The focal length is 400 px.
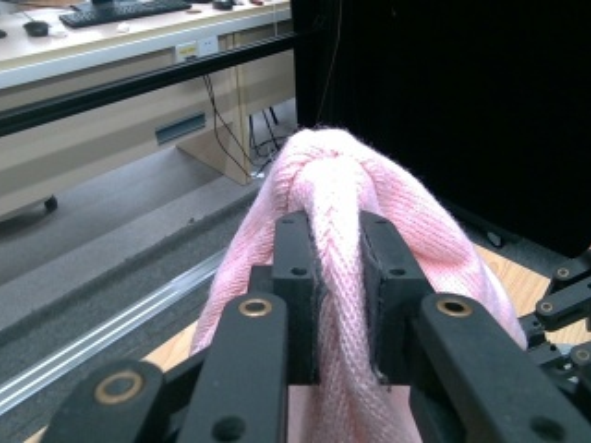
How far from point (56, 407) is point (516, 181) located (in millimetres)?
1505

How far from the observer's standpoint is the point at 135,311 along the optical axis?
1288mm

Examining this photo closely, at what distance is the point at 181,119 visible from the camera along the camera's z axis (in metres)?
1.479

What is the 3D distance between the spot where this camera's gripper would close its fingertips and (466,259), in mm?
52

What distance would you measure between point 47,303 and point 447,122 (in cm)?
147.6

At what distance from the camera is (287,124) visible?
2.271m

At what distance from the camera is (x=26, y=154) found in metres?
1.151

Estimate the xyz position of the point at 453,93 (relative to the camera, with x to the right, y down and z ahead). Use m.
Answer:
(0.509, -0.414, 1.295)

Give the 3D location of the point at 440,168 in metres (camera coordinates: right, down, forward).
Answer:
(0.535, -0.195, 1.486)

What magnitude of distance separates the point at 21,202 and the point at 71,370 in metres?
0.525

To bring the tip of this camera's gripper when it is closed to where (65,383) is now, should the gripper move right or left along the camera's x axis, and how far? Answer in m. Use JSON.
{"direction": "left", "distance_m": 0.653}

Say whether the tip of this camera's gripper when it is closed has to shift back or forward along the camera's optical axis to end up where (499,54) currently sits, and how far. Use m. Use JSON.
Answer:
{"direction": "forward", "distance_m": 1.016}

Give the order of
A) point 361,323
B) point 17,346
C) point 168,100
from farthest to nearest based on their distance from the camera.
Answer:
point 168,100 > point 17,346 > point 361,323

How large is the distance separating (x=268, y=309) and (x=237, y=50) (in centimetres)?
119.7

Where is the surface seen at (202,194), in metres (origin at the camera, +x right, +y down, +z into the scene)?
(-0.418, -0.120, 1.793)

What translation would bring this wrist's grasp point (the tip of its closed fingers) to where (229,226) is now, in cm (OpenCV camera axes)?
(-27.4, 1.1, 150.7)

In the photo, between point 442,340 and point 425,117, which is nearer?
point 442,340

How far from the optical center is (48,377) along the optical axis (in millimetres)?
1109

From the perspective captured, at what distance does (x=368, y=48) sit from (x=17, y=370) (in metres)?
1.516

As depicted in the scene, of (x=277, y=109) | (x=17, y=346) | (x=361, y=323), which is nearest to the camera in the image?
(x=361, y=323)

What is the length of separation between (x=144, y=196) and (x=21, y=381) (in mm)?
884

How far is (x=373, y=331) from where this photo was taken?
0.272 feet

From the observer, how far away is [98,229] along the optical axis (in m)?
1.605

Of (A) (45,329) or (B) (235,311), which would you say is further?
(A) (45,329)

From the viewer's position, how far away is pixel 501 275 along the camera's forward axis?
0.600m

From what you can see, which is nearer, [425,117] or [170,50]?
[170,50]

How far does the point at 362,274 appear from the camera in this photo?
0.290 ft
